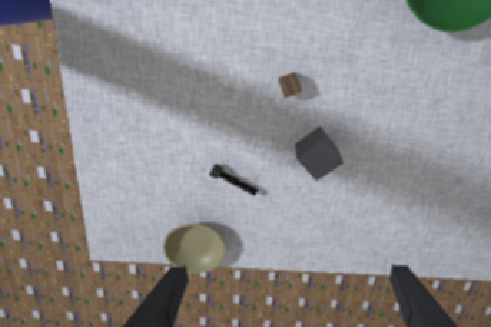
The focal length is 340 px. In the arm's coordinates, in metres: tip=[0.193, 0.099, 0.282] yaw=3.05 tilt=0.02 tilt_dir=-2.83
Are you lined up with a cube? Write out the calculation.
Cube: pixel (289, 85)
Where the gripper would land: (282, 80)
Offset right in the image ≈ 0.009 m
Offset up in the image ≈ -0.006 m
Image right, in the arm's axes = (cos(yaw), sin(yaw)) = (cos(3.05), sin(3.05)) = (-0.996, 0.091)
Image up, in the arm's axes = (-sin(yaw), cos(yaw)) = (-0.091, -0.996)
Move = offset right · image right + offset up · image up = 0.009 · (-0.996, 0.091) + (-0.006) · (-0.091, -0.996) = (-0.008, 0.007) m
Target = tip + move = (0.193, 0.099) + (-0.008, 0.007) = (0.185, 0.106) m
Length of the move = √((-0.008)² + 0.007²) = 0.011 m
Lined up (within 0.02 m)? 0.011 < 0.02, so yes
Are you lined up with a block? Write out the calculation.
Block: pixel (318, 154)
Where the gripper would land: (282, 80)
Offset right in the image ≈ 0.044 m
Offset up in the image ≈ -0.089 m
Image right, in the arm's axes = (cos(yaw), sin(yaw)) = (cos(3.05), sin(3.05)) = (-0.996, 0.091)
Image up, in the arm's axes = (-sin(yaw), cos(yaw)) = (-0.091, -0.996)
Move = offset right · image right + offset up · image up = 0.044 · (-0.996, 0.091) + (-0.089) · (-0.091, -0.996) = (-0.036, 0.093) m
Target = tip + move = (0.193, 0.099) + (-0.036, 0.093) = (0.157, 0.192) m
Length of the move = √((-0.036)² + 0.093²) = 0.100 m
Lined up (within 0.02 m)? 0.100 ≥ 0.02, so no
